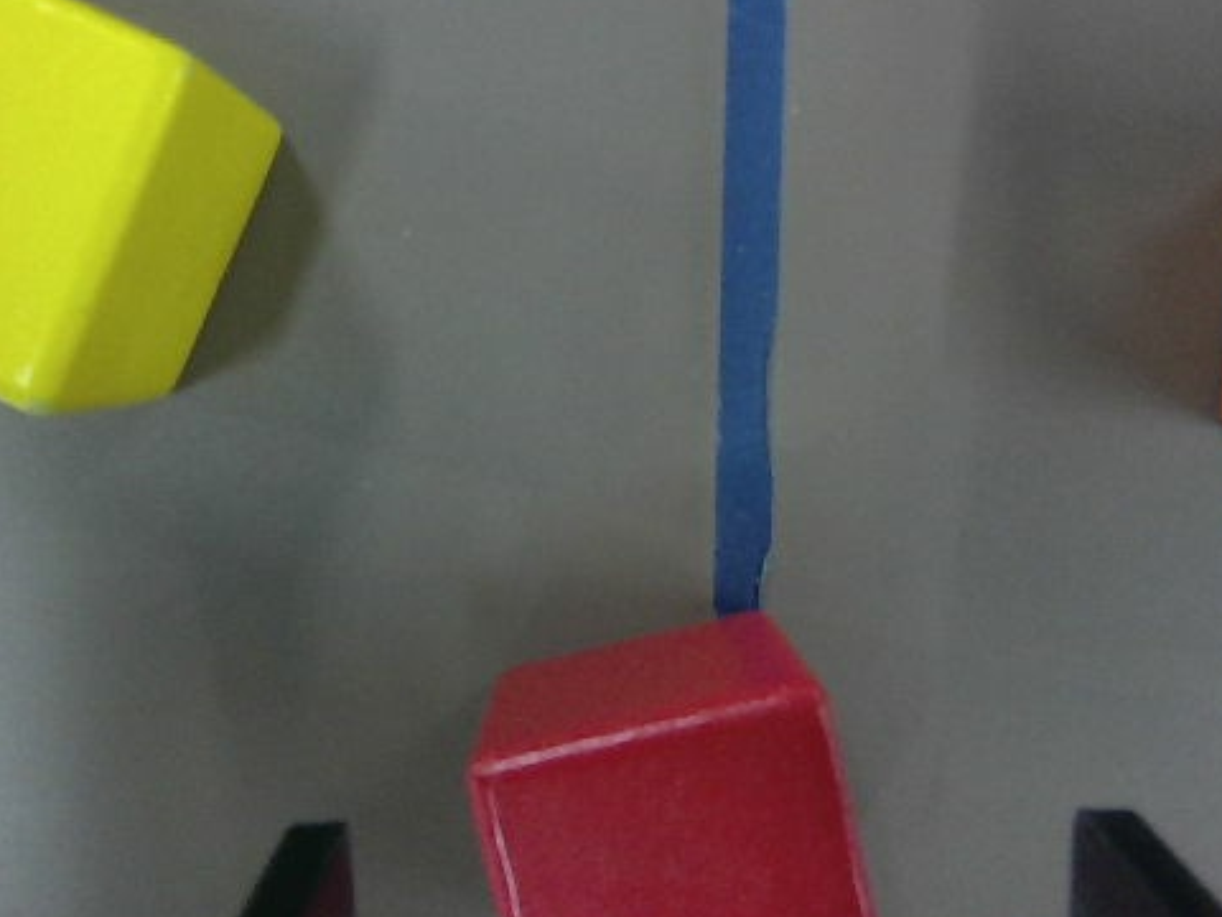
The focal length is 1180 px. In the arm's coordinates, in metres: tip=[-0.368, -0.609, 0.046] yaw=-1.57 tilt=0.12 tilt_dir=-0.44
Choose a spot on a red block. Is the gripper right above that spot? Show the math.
Red block: at (663, 811)
Where the gripper would land: (701, 843)
Offset right in the picture ≈ -0.005 m
Offset up in the picture ≈ 0.006 m
Picture right, in the arm's axes = (cos(yaw), sin(yaw)) = (cos(-1.57), sin(-1.57)) = (0.001, -1.000)
Picture up, in the arm's axes = (-sin(yaw), cos(yaw)) = (1.000, 0.001)
Move = offset right × picture right + offset up × picture up = -0.005 × (0.001, -1.000) + 0.006 × (1.000, 0.001) = (0.006, 0.005) m
Goal = tip + move = (-0.368, -0.609) + (0.006, 0.005) = (-0.362, -0.604) m
Length of the move = √(0.006² + 0.005²) = 0.008 m
Lined up (within 0.02 m)? 0.008 < 0.02, so yes
